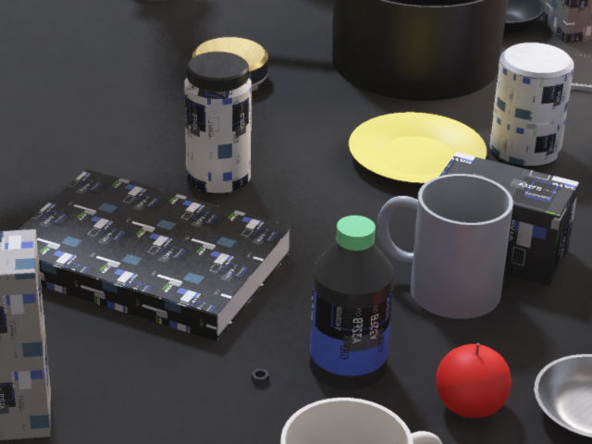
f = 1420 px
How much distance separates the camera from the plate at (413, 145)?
148 cm.
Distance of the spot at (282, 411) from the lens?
114 cm.
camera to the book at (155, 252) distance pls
127 cm.
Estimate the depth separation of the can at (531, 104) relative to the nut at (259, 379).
26 cm.
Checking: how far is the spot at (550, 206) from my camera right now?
126 cm.
